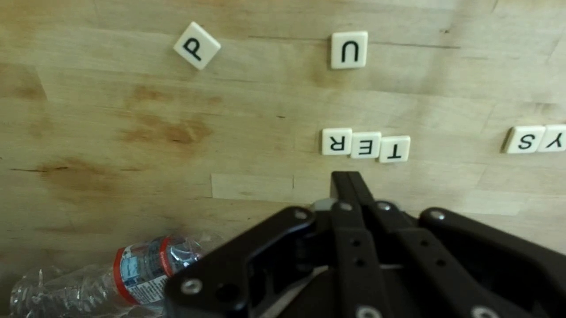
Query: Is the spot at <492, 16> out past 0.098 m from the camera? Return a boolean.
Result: True
